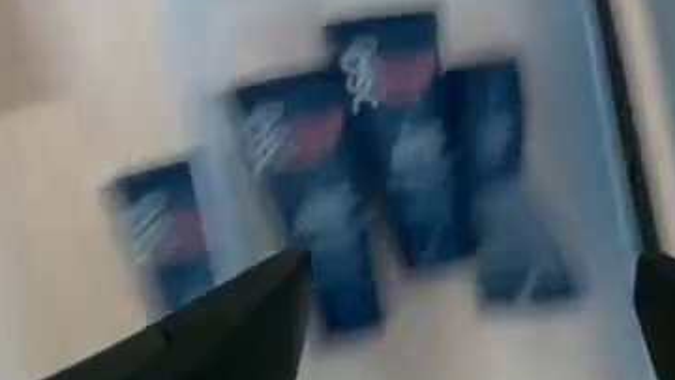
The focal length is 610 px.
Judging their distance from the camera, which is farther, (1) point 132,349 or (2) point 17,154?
(2) point 17,154

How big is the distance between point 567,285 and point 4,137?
21.7 cm

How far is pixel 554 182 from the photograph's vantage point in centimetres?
22.7

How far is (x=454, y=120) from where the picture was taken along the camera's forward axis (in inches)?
8.63

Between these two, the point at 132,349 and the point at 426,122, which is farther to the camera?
the point at 426,122

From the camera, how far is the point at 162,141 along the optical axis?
0.24m

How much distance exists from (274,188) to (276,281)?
0.14m

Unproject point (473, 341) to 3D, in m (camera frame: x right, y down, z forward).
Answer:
(0.057, 0.063, 0.251)

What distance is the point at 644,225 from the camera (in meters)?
0.23

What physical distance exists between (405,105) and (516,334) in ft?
0.36

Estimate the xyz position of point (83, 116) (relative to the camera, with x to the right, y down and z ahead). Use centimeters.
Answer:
(-9.3, -2.8, 24.0)

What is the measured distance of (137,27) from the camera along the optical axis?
0.788 feet

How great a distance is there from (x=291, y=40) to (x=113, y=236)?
0.331 feet

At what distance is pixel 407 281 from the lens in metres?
0.25

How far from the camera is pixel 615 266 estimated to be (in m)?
0.23

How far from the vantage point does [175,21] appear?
241 millimetres

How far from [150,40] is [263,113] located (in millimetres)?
53

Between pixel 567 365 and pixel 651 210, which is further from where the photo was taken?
pixel 567 365

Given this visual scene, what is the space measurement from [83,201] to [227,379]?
0.19 m

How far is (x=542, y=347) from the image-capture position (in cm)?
25.2

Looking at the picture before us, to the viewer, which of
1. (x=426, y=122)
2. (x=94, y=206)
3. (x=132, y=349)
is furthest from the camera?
(x=94, y=206)

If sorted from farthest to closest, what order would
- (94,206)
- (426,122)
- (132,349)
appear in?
1. (94,206)
2. (426,122)
3. (132,349)

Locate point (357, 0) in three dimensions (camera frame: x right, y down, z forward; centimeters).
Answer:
(0.9, -7.6, 24.3)
